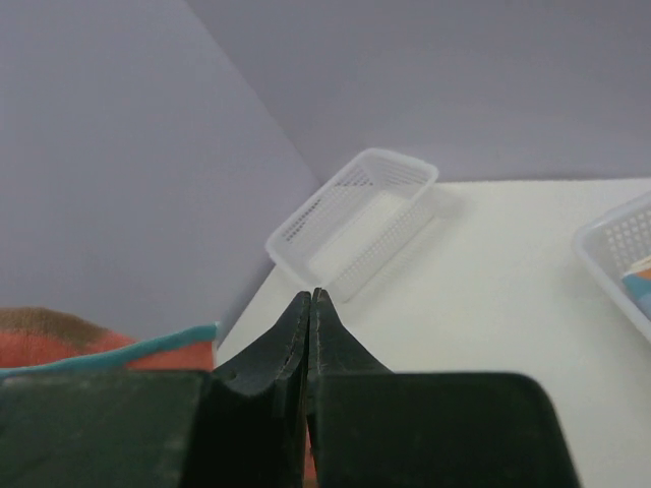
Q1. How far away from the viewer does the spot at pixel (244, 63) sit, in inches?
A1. around 36.1 in

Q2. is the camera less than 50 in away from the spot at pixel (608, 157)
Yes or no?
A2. yes

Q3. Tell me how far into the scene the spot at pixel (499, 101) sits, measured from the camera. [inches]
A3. around 26.3 in

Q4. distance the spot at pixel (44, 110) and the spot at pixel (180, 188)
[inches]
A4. around 10.7 in

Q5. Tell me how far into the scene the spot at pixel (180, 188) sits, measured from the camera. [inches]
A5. around 34.0 in

